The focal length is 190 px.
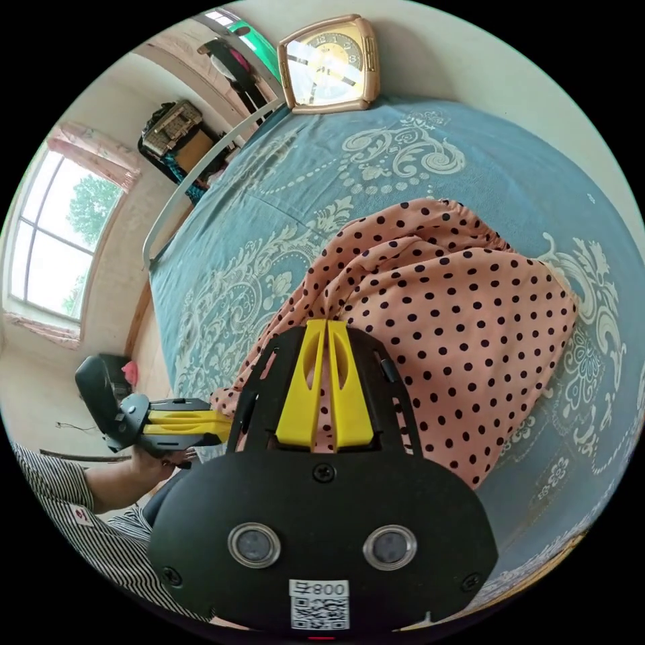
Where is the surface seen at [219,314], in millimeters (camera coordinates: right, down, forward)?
(-213, -28, 345)

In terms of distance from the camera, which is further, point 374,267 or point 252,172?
point 252,172

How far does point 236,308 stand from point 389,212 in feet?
0.963

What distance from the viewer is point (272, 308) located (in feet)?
0.950

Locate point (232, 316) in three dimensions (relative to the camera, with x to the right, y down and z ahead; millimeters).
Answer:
(-172, -24, 327)

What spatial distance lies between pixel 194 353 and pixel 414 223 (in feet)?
1.496

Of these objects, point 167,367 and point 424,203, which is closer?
point 424,203

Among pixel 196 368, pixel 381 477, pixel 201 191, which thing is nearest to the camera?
pixel 381 477

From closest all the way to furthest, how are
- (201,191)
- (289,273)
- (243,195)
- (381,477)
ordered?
1. (381,477)
2. (289,273)
3. (243,195)
4. (201,191)

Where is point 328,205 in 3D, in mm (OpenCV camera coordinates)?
(6, -212, 285)

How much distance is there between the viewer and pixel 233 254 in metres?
0.368

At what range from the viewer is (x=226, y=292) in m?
0.349

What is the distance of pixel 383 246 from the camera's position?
17.1cm

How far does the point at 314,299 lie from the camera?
0.704 ft

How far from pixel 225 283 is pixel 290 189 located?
24.6cm

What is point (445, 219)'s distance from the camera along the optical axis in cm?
14.2

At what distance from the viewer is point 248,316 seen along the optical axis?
30.9 cm

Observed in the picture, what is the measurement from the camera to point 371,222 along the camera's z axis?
17.4cm

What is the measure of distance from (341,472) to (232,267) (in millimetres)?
410

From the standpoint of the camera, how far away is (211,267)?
39.8 cm

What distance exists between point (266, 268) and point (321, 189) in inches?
7.28

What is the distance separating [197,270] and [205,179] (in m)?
2.015

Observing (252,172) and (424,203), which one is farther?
(252,172)
